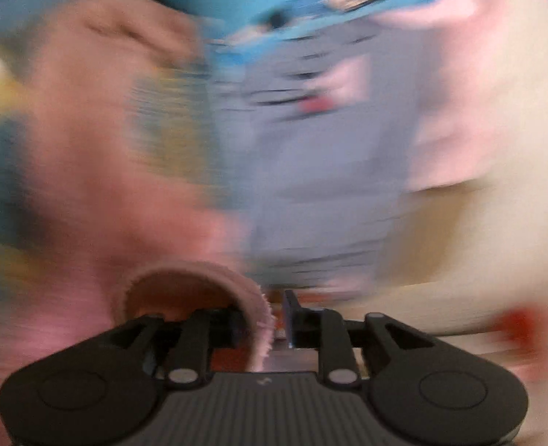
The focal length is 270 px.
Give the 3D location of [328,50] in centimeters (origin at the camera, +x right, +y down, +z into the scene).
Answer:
(9.7, -29.9, 39.6)

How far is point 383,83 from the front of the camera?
0.433 meters

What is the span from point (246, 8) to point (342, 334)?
324mm

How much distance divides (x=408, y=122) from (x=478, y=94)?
200mm

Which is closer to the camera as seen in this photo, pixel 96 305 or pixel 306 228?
pixel 96 305

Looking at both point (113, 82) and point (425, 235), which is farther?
point (425, 235)

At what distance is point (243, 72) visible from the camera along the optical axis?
0.405m

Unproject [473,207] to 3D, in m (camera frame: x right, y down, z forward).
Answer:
(0.641, -0.055, 0.696)

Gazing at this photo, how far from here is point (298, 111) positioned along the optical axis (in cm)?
46.0

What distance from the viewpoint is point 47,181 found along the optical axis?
0.361 feet

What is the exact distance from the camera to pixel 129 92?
0.540ft

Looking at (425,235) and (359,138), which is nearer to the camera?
(359,138)

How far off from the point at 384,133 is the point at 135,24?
46.8 cm

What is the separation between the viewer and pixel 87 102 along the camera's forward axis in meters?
0.127

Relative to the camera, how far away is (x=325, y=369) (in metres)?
0.062

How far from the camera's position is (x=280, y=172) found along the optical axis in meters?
0.528

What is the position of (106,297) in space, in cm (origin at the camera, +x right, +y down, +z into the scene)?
(-10.8, 4.8, 14.6)

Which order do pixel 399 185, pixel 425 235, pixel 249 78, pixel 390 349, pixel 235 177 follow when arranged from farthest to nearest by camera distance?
pixel 425 235, pixel 399 185, pixel 235 177, pixel 249 78, pixel 390 349

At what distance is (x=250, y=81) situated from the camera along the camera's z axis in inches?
16.42

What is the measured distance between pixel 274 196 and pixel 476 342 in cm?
163.5

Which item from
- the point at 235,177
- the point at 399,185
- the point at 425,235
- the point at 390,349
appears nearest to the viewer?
the point at 390,349

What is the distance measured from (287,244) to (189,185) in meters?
0.371

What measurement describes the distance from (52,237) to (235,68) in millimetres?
344
